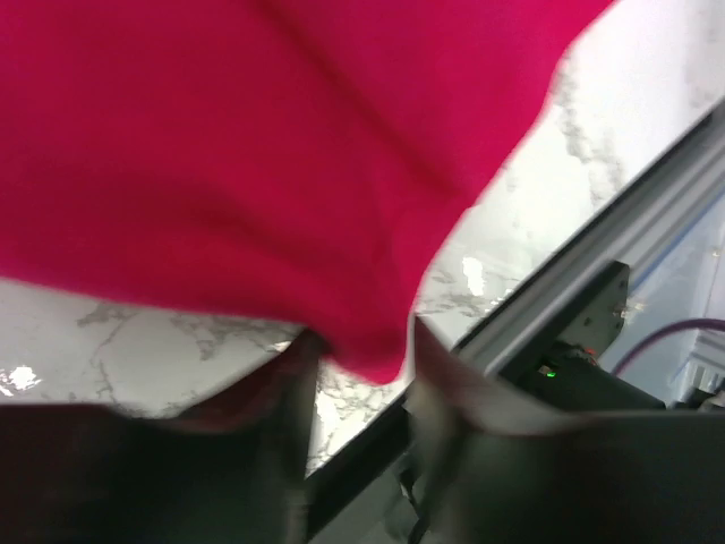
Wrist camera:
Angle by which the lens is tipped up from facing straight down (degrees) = 43
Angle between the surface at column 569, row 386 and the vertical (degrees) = 4
